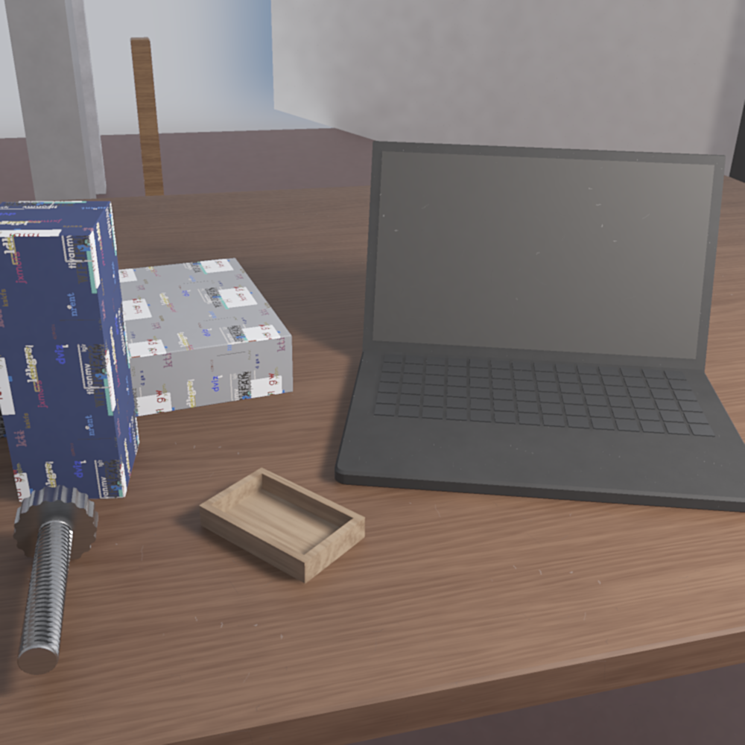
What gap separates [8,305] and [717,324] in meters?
0.683

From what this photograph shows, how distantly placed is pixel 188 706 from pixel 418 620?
13.5 cm

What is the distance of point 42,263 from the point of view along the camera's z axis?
0.516 meters

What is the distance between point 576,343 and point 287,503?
0.324 meters

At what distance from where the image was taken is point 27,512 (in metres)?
0.512

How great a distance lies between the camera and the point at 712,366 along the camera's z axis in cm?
80.2

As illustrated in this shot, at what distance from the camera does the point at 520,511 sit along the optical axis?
1.943ft

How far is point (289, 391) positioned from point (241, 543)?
211mm

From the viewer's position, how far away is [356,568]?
0.536 metres

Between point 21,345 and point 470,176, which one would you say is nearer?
point 21,345

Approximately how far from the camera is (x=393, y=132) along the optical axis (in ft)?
15.502

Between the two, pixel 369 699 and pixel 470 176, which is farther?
pixel 470 176

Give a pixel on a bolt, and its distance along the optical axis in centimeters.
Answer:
(53,540), 50.1 centimeters

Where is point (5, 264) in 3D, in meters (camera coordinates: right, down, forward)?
(-0.218, -0.064, 0.514)

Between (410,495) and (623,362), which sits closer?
(410,495)

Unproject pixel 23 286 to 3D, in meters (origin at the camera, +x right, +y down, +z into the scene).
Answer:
(-0.211, -0.052, 0.521)

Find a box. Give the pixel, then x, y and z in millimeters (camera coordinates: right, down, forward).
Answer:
[65,349], at (-193, -14, 542)

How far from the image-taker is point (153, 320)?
0.736 meters

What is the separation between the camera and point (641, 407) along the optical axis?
70.1 centimetres
